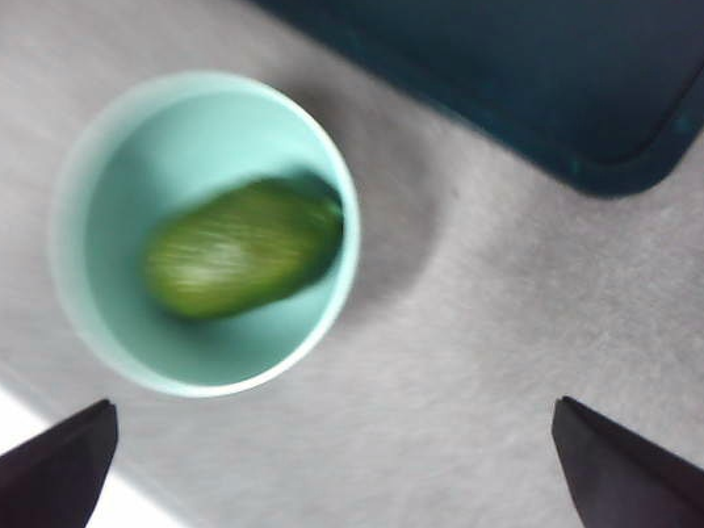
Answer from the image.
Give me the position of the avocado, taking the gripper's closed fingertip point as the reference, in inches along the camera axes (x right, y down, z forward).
(-1.5, -1.6, 4.2)

